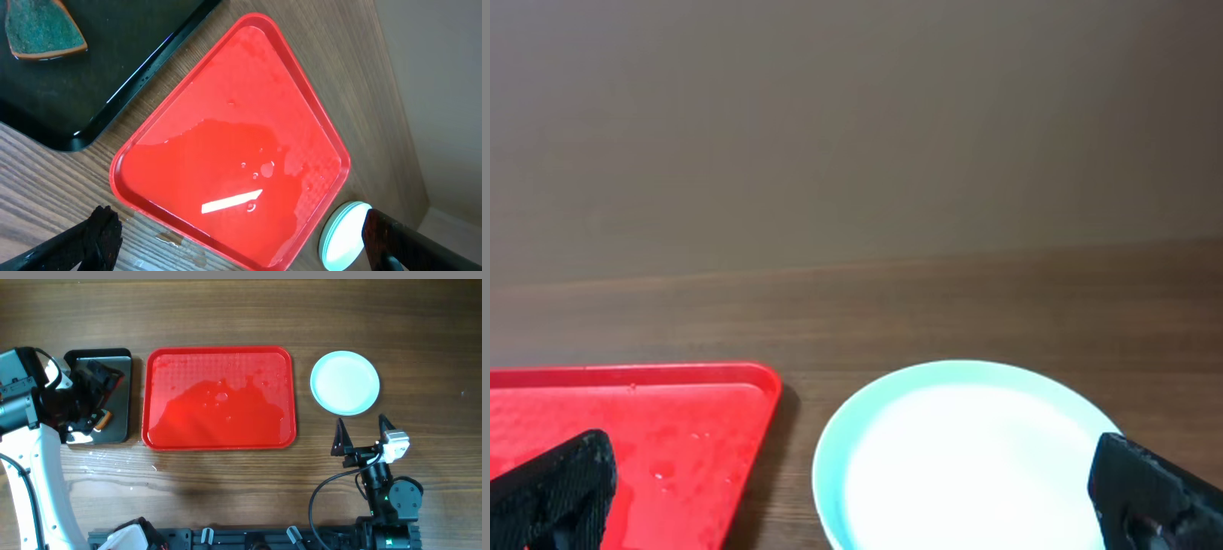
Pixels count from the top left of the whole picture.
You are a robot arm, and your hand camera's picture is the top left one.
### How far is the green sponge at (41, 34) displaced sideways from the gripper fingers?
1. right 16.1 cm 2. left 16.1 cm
2

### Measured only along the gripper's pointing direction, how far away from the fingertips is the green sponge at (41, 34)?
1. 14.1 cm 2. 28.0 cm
1

